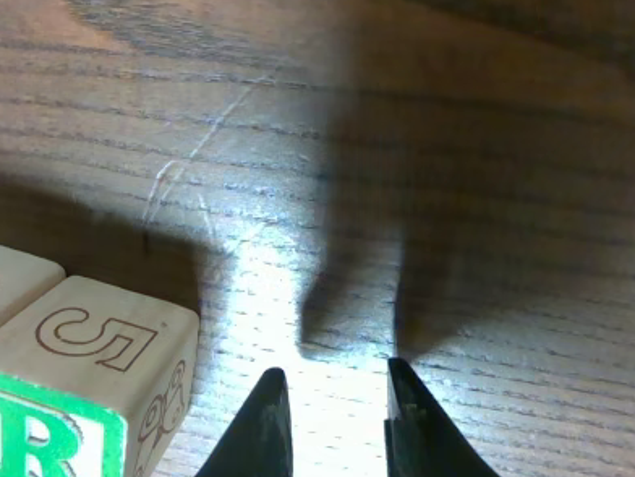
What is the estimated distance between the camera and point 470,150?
8.6cm

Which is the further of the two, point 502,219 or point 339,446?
point 339,446

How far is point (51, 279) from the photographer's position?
0.346 feet

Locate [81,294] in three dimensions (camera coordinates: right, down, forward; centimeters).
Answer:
(-4.6, 1.1, 10.3)

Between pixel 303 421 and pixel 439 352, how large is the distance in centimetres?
3.4

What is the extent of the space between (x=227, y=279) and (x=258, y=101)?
0.036m

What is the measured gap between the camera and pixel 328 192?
9.3cm

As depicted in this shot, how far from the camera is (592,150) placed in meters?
0.082

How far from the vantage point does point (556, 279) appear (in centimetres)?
9.1

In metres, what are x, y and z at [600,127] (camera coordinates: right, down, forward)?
(0.044, -0.017, 0.080)

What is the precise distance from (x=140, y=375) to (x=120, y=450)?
0.45 inches

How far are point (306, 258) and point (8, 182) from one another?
62 millimetres

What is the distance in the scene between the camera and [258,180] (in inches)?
3.72

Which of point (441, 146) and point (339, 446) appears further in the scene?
point (339, 446)

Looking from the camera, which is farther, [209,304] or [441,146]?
[209,304]

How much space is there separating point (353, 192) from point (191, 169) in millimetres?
30

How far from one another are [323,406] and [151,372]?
0.126 ft

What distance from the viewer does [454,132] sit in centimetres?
8.5

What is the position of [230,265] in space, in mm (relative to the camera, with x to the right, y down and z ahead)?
(-17, 5, 102)

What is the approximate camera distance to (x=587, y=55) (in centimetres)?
7.7

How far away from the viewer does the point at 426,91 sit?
0.083 meters
